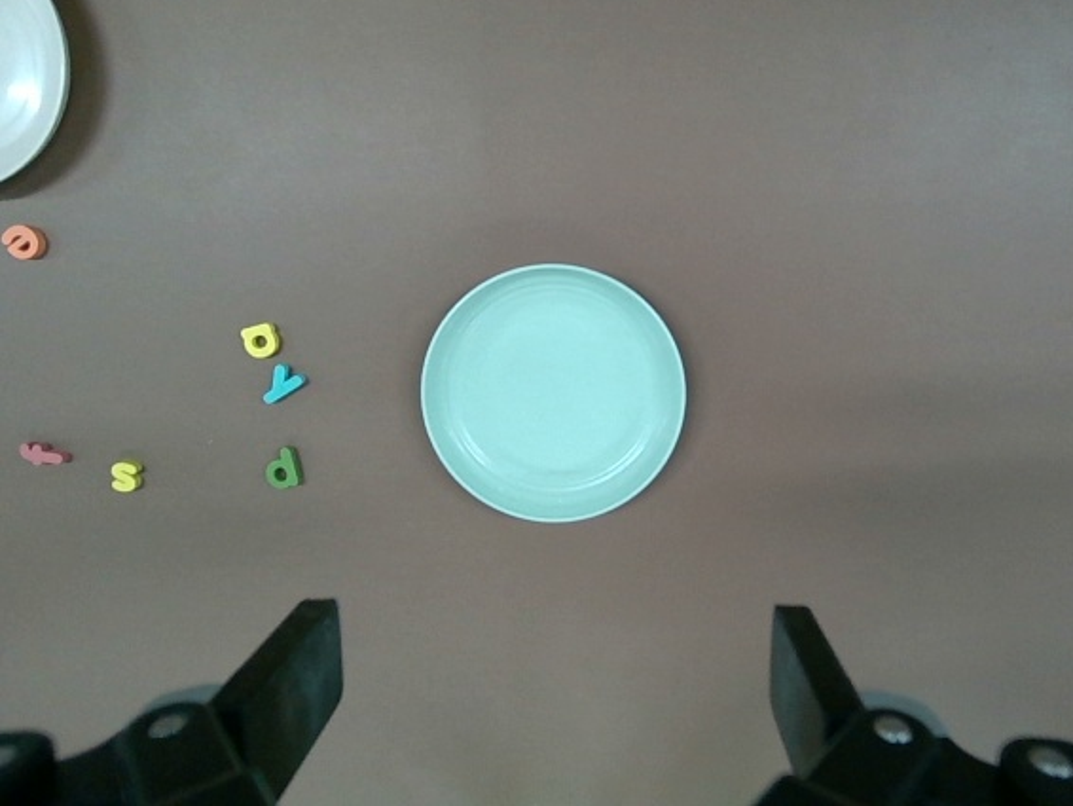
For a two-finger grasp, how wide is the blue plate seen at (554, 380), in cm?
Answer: 19.8
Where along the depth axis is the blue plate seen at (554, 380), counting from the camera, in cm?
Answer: 56.9
